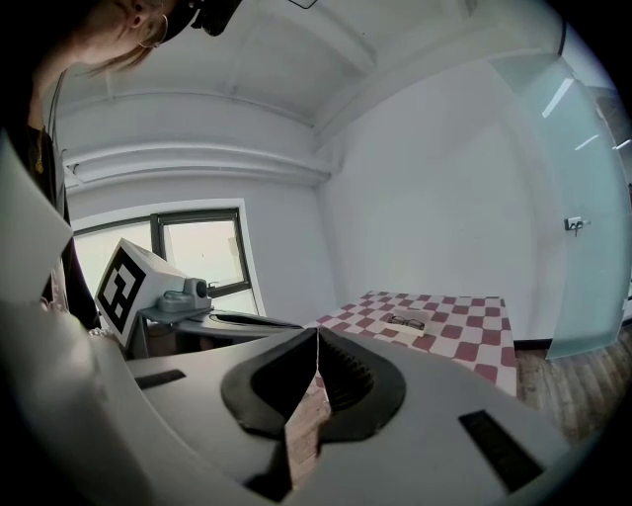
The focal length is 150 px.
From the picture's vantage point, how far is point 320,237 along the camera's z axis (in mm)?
2026

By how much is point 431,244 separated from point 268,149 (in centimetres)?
166.3

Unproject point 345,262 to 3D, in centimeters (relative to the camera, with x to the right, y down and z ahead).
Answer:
(35.7, 12.3, 187.7)

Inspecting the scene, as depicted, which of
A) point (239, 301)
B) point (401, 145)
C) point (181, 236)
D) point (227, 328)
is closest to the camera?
point (227, 328)

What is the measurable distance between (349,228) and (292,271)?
2.726 ft

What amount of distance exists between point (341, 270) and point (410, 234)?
0.98 metres

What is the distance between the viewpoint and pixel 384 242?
1.43 meters

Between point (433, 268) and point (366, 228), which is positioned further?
point (366, 228)

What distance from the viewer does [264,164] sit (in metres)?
1.26

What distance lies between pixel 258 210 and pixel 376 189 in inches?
49.30

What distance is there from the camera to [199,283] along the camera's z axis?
132 millimetres

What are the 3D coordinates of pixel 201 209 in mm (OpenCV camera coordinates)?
(-1209, -460, 1305)

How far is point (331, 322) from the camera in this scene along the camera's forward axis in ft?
2.30

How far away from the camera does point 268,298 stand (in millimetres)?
1461

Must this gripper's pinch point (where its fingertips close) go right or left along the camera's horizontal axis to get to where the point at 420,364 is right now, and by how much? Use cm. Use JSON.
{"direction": "right", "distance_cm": 5.1}

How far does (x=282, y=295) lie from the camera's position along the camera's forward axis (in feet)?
5.16

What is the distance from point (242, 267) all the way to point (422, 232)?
1866mm

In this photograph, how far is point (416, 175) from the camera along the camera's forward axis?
1079 mm

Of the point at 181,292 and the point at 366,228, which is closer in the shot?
the point at 181,292

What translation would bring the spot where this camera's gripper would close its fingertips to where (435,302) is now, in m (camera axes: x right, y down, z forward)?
(0.600, 0.197, 0.501)

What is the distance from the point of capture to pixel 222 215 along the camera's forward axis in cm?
147.6

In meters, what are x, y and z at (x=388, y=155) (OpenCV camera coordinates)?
(0.694, -0.945, 1.219)

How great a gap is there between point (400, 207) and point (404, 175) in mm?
295

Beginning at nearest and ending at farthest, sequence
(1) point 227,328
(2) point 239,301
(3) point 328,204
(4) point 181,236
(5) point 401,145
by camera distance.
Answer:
(1) point 227,328 < (5) point 401,145 < (4) point 181,236 < (2) point 239,301 < (3) point 328,204

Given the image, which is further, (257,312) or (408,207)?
(257,312)

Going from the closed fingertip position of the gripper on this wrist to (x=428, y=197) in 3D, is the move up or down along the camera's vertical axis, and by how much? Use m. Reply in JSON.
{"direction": "up", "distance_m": 0.523}

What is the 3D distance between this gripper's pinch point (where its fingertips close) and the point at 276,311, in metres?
1.57
